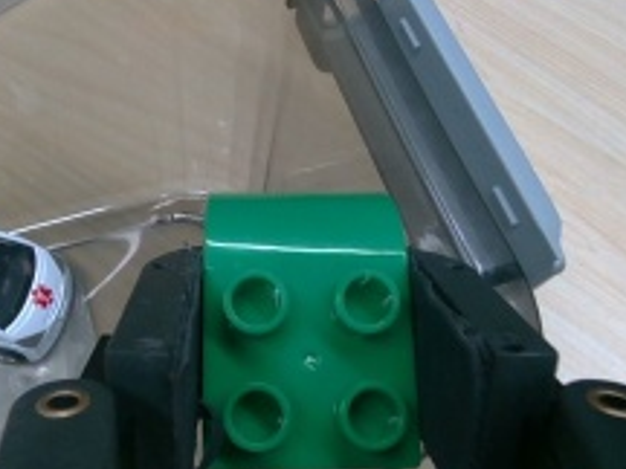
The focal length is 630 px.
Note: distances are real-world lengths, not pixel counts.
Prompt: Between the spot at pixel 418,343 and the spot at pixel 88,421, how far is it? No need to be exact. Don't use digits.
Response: Five centimetres

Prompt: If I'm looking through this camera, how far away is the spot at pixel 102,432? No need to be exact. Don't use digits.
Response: Six centimetres

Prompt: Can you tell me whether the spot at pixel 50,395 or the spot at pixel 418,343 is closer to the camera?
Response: The spot at pixel 50,395

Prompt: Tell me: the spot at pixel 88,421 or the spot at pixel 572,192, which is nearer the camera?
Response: The spot at pixel 88,421

